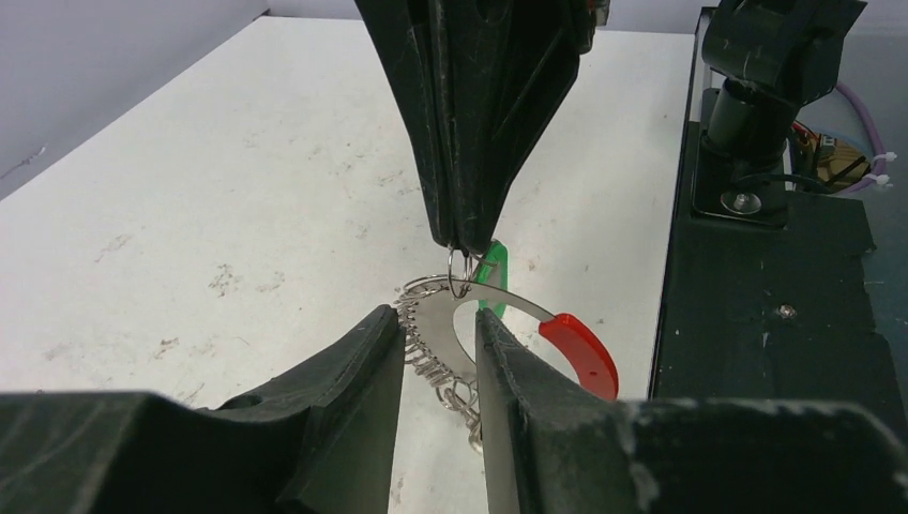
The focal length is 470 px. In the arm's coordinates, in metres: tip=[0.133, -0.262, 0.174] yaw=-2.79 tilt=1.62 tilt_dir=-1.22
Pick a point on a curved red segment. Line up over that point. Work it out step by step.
Curved red segment: at (565, 331)
Where the gripper would land: (471, 480)
Gap right in the image ≈ 0.046 m
Gap up in the image ≈ 0.014 m
Image right, in the arm's axes = (cos(yaw), sin(yaw)) = (cos(-2.79), sin(-2.79)) = (-0.939, -0.344)
Image up, in the arm's axes = (-sin(yaw), cos(yaw)) = (0.344, -0.939)
Move = gap right × image right + gap up × image up = 0.046 × (-0.939, -0.344) + 0.014 × (0.344, -0.939) = (-0.038, -0.029) m
Goal = tip + move = (0.133, -0.262) + (-0.038, -0.029) = (0.095, -0.291) m
Distance to move = √((-0.038)² + (-0.029)²) = 0.048 m
Lined up already (within 0.02 m)? 0.048 ≥ 0.02, so no
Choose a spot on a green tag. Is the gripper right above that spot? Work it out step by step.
Green tag: at (489, 273)
Where the gripper would land: (471, 480)
Gap right in the image ≈ 0.017 m
Gap up in the image ≈ 0.027 m
Image right, in the arm's axes = (cos(yaw), sin(yaw)) = (cos(-2.79), sin(-2.79)) = (-0.939, -0.344)
Image up, in the arm's axes = (-sin(yaw), cos(yaw)) = (0.344, -0.939)
Move = gap right × image right + gap up × image up = 0.017 × (-0.939, -0.344) + 0.027 × (0.344, -0.939) = (-0.007, -0.031) m
Goal = tip + move = (0.133, -0.262) + (-0.007, -0.031) = (0.126, -0.293) m
Distance to move = √((-0.007)² + (-0.031)²) = 0.032 m
Lined up (within 0.02 m)? 0.032 ≥ 0.02, so no
